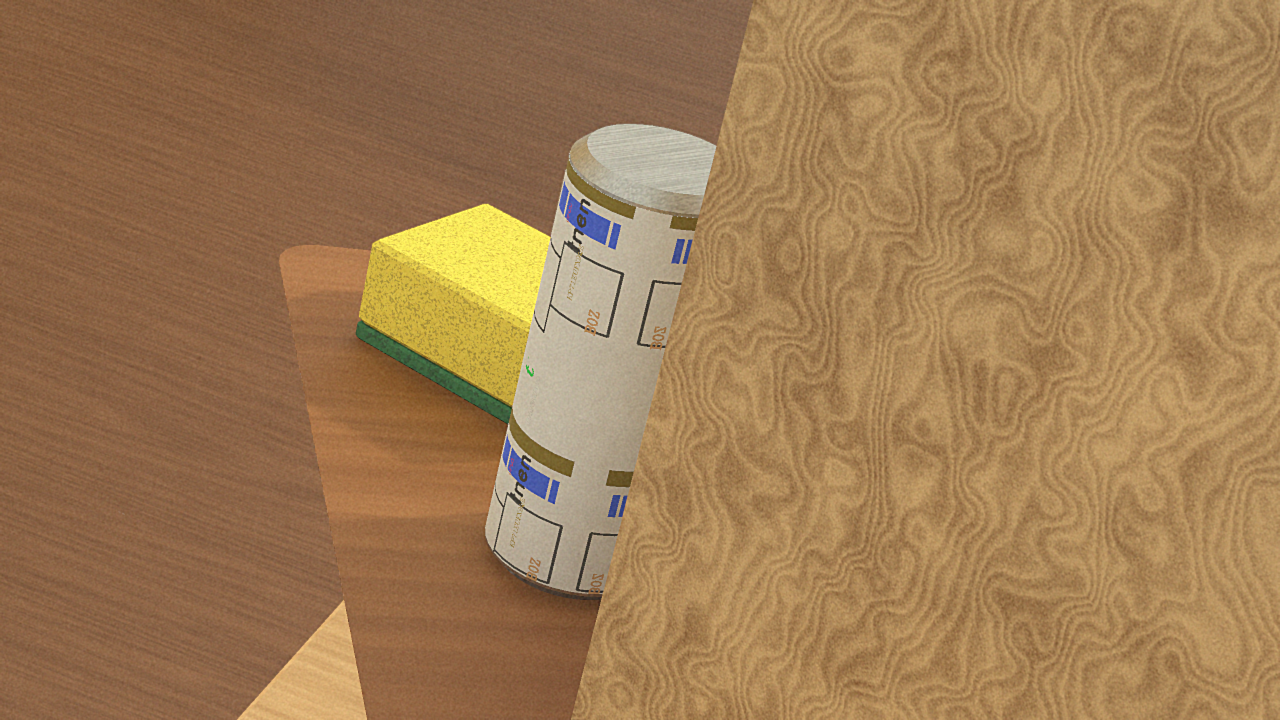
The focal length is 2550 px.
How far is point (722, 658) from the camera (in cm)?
59.2
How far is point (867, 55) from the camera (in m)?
0.529
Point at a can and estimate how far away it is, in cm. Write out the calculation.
Position in the image: (595, 353)
Opposite edges: (533, 586), (649, 125)
Apparent size = √((649 - 533)² + (586 - 125)²) = 475 px
Real size ≈ 13.9 cm
Distance from the camera = focal length · real size / apparent size = 2550 · 13.9 / 475 = 74.6 cm
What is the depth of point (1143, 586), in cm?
49.9
